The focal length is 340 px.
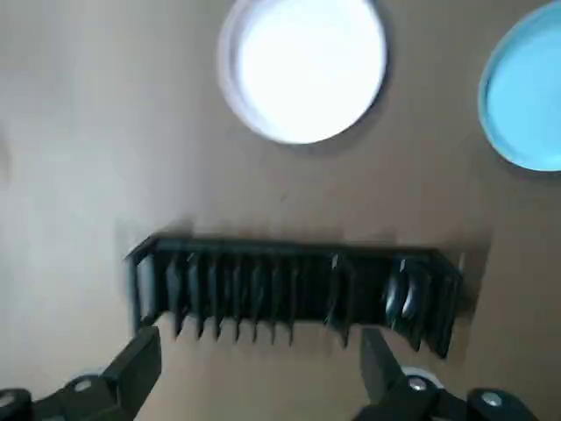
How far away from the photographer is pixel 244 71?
0.411 meters

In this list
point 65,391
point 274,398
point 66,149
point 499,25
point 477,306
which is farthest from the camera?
point 274,398

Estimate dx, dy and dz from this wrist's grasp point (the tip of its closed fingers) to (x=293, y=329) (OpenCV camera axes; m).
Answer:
(0.025, 0.114, 0.331)

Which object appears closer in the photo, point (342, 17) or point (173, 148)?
point (342, 17)

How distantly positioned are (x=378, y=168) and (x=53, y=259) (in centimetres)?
47.9

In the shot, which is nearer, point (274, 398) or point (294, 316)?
point (294, 316)

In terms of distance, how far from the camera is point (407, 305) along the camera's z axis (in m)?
0.451

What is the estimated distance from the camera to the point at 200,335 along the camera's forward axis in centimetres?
47.7

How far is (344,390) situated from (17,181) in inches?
22.47

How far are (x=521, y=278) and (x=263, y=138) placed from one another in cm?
40.4

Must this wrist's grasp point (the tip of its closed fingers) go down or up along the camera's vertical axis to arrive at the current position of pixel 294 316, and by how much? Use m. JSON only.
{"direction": "down", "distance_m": 0.088}

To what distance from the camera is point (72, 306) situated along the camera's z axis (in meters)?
0.514

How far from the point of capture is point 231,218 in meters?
0.465

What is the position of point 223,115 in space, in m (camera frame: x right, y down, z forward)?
(-0.074, -0.122, 0.427)

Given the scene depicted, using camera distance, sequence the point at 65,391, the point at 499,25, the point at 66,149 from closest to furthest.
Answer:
1. the point at 65,391
2. the point at 499,25
3. the point at 66,149

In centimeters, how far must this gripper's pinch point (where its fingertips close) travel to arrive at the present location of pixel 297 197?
30.7

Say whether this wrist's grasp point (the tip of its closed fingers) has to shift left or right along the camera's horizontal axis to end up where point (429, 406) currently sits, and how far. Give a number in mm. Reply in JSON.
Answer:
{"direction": "right", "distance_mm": 47}

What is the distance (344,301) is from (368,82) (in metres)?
0.279

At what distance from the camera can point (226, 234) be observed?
472mm

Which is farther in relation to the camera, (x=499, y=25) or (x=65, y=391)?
(x=499, y=25)

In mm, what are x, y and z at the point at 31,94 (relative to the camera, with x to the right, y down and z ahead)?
(-319, -150, 429)

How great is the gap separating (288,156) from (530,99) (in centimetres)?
29.8

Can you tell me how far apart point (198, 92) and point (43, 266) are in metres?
0.346

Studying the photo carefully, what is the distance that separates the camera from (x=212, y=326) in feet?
1.677

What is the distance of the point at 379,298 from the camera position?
466 mm

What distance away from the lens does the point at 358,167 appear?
0.437 meters

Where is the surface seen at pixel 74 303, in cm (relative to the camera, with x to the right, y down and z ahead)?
(-31.6, 14.0, 51.2)
